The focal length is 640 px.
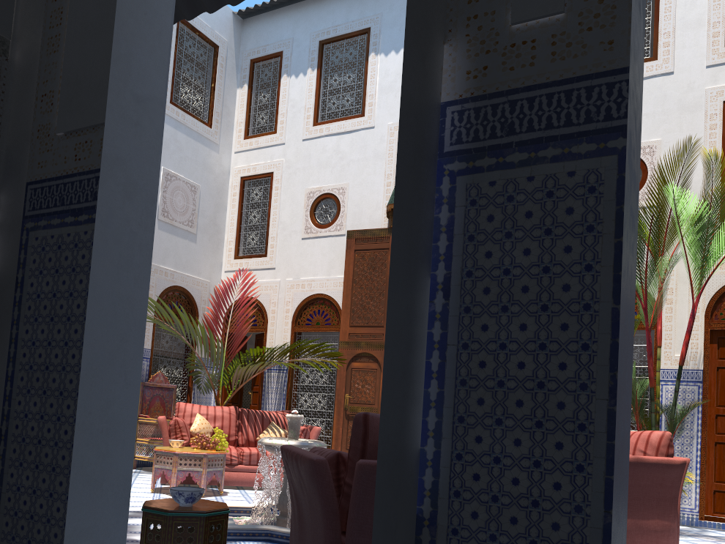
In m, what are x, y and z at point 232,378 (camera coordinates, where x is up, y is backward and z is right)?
(-0.97, -5.74, -1.18)

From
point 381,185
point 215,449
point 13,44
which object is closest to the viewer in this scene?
point 13,44

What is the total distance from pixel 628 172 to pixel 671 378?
4748 millimetres

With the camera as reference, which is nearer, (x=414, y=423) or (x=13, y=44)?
(x=414, y=423)

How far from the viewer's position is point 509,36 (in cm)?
109

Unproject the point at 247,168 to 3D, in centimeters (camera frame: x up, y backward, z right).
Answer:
(117, -764, -132)

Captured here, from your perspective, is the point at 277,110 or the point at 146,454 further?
the point at 277,110

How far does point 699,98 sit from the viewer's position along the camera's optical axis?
542 cm

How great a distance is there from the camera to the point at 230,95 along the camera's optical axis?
787 cm

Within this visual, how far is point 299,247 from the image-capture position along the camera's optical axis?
23.1 feet

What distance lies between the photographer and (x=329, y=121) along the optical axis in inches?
284

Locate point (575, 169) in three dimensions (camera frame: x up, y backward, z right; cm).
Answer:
(15, -99, 32)

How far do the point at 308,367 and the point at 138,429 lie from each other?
11.7 feet

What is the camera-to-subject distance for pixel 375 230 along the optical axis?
256 inches

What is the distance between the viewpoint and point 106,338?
4.16 feet

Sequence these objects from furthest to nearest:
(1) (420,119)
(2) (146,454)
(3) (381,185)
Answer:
1. (3) (381,185)
2. (2) (146,454)
3. (1) (420,119)

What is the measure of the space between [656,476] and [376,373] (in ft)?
10.2

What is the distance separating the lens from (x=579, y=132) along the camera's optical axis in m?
1.00

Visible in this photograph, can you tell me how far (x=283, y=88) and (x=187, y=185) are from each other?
5.19 ft

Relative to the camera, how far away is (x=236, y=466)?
5.11m

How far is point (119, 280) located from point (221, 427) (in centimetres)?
446

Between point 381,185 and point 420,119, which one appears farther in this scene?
point 381,185

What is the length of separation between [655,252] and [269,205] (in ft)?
14.1
